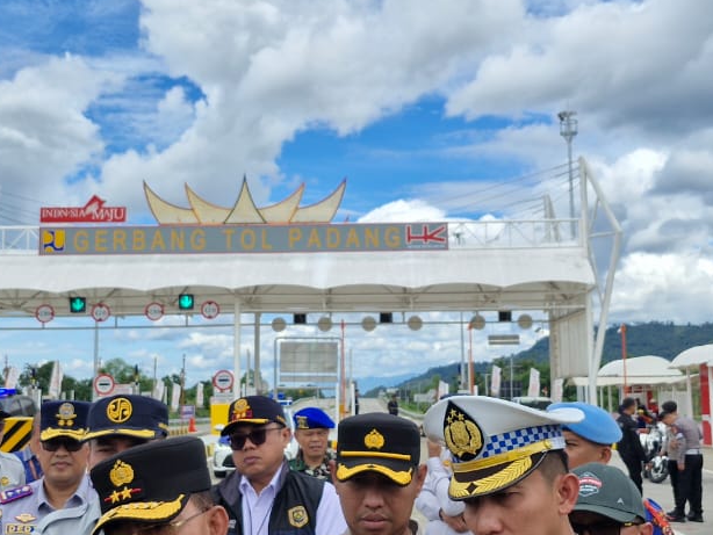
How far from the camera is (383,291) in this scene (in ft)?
86.1

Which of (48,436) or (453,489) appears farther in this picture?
(48,436)

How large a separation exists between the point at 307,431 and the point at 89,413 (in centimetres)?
250

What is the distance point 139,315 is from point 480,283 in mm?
10037

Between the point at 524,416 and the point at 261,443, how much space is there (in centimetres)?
238

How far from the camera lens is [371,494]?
3.37 m

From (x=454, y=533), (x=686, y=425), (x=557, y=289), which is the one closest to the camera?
(x=454, y=533)

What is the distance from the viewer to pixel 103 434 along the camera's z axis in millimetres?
3886

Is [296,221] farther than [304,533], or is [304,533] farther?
[296,221]

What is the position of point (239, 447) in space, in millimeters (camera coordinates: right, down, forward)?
(-583, 900, 4578)

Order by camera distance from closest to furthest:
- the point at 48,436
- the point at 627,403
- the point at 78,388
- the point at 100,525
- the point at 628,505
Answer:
the point at 100,525 < the point at 628,505 < the point at 48,436 < the point at 627,403 < the point at 78,388

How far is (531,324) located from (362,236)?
18.5 feet

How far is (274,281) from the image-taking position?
24.1m

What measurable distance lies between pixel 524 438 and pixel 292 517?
241 centimetres

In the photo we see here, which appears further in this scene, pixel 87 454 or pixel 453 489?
pixel 87 454

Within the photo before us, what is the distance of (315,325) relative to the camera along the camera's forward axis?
28167 millimetres

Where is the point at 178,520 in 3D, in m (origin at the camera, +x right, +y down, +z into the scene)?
(-0.43, 0.61, 2.19)

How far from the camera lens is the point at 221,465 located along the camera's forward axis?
59.2 ft

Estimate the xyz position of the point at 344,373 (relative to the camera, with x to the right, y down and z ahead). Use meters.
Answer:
(-0.43, 3.69, 32.03)

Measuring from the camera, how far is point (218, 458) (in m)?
19.6

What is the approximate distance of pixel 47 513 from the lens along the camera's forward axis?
4.22 meters

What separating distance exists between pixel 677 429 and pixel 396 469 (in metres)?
11.7

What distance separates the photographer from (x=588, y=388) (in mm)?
24690
